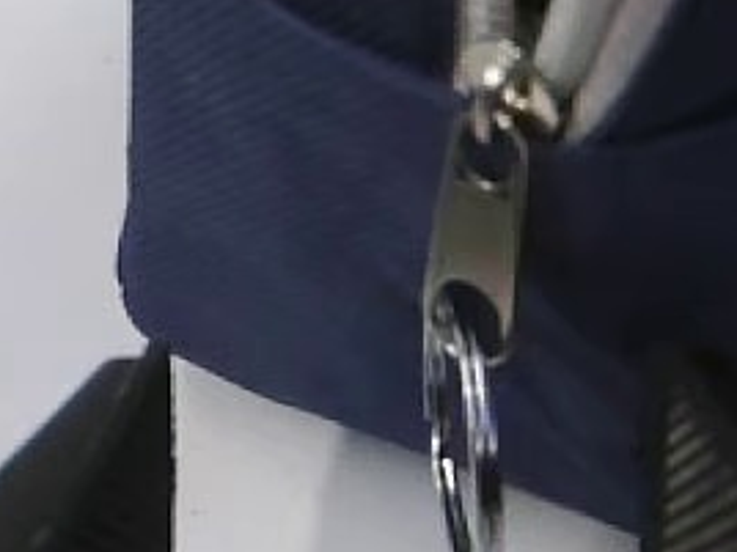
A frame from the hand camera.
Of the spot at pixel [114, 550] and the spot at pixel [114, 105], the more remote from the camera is the spot at pixel [114, 105].
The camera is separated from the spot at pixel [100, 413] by 0.105 m.
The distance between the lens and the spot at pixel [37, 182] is 0.239 m.
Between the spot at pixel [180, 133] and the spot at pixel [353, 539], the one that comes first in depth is the spot at pixel [180, 133].
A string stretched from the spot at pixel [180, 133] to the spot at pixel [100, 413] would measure 0.049 m.
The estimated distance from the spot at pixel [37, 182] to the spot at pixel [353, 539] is 0.092 m.
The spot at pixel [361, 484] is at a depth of 0.195 m.
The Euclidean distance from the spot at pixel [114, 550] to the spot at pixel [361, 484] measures 0.094 m.
